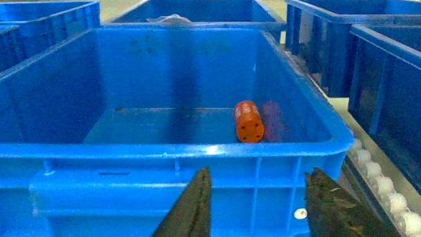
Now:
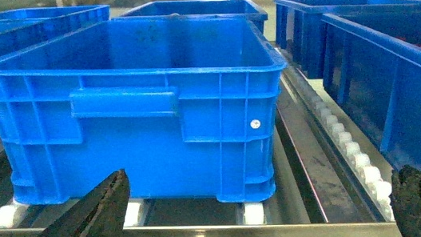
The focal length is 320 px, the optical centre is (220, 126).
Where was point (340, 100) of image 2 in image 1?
[373, 131]
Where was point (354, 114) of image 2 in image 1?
[392, 153]
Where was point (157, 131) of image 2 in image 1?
hidden
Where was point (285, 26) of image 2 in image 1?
[298, 28]
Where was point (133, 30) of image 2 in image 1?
[126, 40]
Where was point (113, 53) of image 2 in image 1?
[103, 66]
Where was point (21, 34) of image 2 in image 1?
out of view
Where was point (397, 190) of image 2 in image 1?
on the gripper
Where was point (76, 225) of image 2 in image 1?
on the gripper
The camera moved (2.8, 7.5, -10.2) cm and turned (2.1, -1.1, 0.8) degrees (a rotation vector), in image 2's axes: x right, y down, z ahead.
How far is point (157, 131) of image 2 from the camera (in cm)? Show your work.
In image 1: hidden, so can't triangulate
Estimated depth ≈ 32.0 cm
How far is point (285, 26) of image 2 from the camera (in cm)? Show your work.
In image 1: (298, 28)
Lens distortion: small
With the camera's turn undone = (298, 28) rotated by (-2.1, 1.1, -0.8) degrees = (302, 39)
Shift in x = 302 − 285 = 17 px
Pixels from centre = 302 − 220 = 82 px
Depth = (focal length × move right − pixels from centre × move ahead) ÷ shift = (320 × 2.8 − 82 × (-10.2)) ÷ 17 = (896 − (-836.4)) ÷ 17 = 1732.4 ÷ 17 = 101.9 cm
